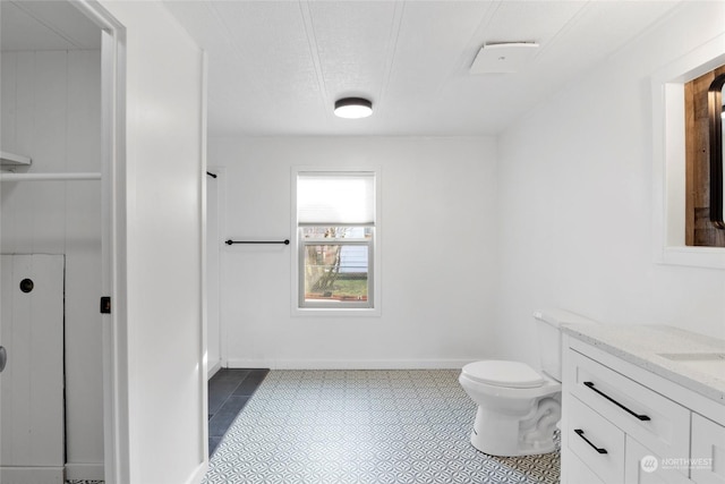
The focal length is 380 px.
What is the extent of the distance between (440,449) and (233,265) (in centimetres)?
247

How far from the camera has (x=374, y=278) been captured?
3807 millimetres

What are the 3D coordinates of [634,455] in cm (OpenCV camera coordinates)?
(85, 66, 120)

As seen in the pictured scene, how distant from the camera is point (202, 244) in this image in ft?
6.60

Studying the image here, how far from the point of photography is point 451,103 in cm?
281

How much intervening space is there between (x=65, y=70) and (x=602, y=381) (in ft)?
9.35

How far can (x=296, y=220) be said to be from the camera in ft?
12.4

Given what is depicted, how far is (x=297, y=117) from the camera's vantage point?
312cm

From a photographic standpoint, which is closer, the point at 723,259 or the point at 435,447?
the point at 723,259

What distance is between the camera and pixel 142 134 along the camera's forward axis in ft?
4.81

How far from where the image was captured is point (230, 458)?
2.23 meters

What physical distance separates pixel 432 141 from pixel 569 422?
2.78 m

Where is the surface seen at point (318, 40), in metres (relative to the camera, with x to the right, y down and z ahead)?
(-0.21, -0.98, 1.88)

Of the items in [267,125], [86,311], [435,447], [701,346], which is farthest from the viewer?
[267,125]

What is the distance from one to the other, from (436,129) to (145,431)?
3070mm

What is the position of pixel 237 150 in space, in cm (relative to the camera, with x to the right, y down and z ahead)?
(-122, -90, 376)

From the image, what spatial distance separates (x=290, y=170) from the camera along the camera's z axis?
12.3ft

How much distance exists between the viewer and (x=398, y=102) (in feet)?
9.12

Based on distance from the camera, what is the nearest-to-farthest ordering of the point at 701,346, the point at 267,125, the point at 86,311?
the point at 701,346
the point at 86,311
the point at 267,125

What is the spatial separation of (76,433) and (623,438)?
97.9 inches

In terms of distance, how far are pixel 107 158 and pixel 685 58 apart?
2282 mm

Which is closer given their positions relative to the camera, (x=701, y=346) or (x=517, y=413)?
(x=701, y=346)

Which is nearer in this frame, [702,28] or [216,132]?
[702,28]
